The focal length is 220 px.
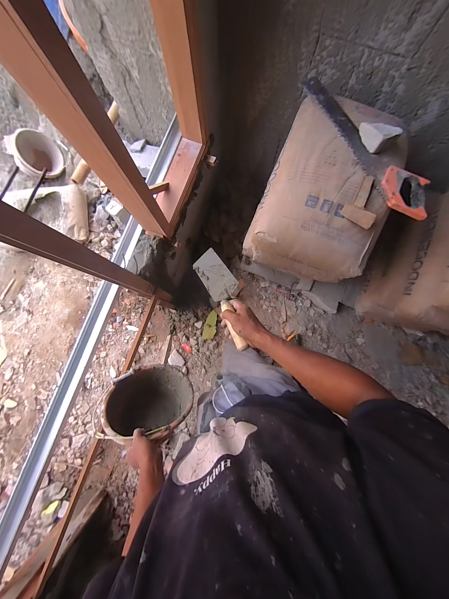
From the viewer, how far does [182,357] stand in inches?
53.95

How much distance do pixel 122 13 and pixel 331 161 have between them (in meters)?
0.955

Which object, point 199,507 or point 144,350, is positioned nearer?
point 199,507

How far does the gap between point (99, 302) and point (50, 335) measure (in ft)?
2.717

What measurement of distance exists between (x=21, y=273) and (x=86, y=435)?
1.226 metres

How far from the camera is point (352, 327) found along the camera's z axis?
140.2 cm

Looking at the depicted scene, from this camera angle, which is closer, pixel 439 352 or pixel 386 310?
pixel 386 310

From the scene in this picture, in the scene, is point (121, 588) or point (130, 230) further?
point (130, 230)

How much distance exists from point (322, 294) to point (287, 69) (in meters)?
1.027

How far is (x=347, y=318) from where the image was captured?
139.4 centimetres

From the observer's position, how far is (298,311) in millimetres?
1399

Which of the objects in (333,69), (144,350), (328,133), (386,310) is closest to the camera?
(328,133)

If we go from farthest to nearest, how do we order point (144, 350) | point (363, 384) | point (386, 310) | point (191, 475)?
1. point (144, 350)
2. point (386, 310)
3. point (363, 384)
4. point (191, 475)

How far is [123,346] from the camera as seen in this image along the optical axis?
1.382 m

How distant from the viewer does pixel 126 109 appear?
1.212m

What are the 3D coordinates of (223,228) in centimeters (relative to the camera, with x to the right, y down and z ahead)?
(-0.3, -45.4, 139.4)

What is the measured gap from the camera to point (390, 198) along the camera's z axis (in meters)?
0.615

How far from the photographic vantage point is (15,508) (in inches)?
30.57

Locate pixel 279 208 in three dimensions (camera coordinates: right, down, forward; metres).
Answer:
(0.170, -0.278, 0.664)

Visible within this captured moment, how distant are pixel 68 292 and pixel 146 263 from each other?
3.170 ft

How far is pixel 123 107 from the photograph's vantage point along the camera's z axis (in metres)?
1.207

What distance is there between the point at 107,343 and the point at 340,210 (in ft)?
4.654

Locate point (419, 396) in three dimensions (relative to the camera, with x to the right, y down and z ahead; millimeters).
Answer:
(1258, 624, 1399)
